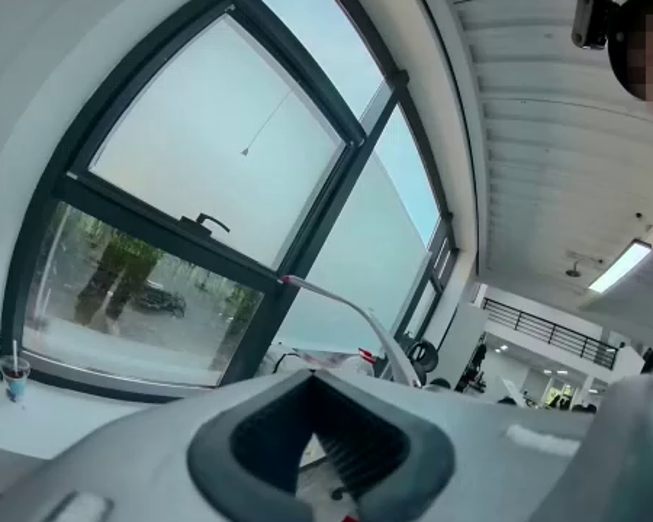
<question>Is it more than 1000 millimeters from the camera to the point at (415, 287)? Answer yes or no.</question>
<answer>yes</answer>
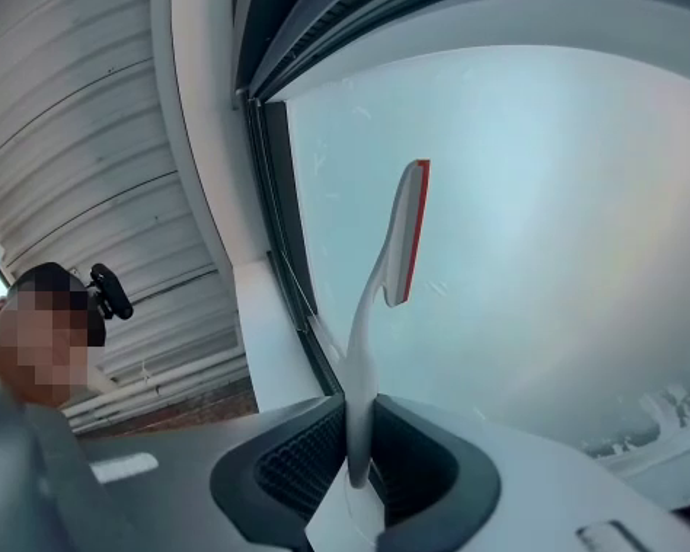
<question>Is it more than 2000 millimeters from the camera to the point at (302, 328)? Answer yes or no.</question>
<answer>no</answer>
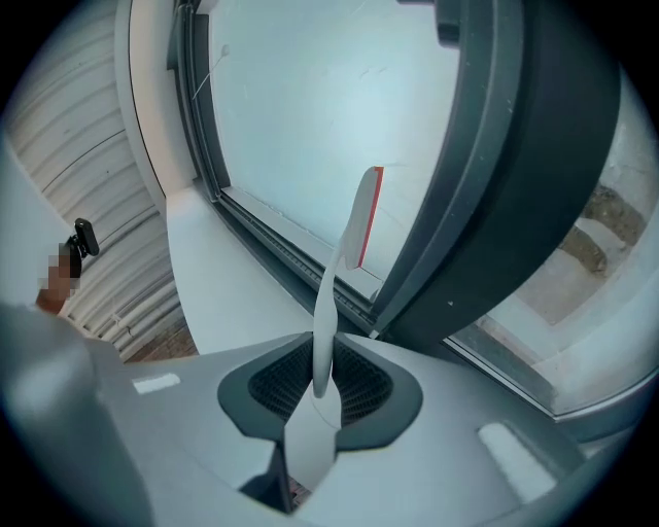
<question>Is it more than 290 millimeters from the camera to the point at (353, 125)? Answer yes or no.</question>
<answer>no</answer>
